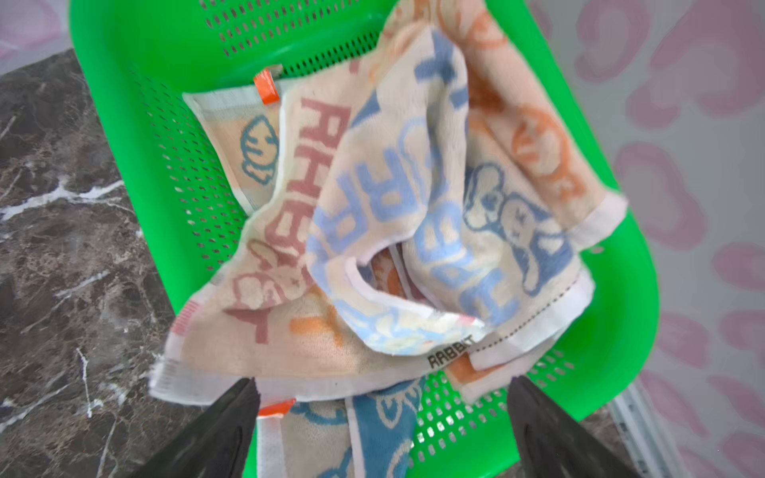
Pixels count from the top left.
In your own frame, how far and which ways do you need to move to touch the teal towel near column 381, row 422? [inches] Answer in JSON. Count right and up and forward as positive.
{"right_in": 0.1, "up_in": -3.7, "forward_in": 1.8}
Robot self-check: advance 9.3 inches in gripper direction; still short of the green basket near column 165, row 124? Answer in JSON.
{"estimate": false}
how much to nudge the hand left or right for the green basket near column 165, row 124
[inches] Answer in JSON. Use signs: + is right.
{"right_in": -5.6}
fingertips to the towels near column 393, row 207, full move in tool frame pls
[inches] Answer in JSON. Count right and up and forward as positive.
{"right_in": 0.4, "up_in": 1.0, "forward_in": 4.1}
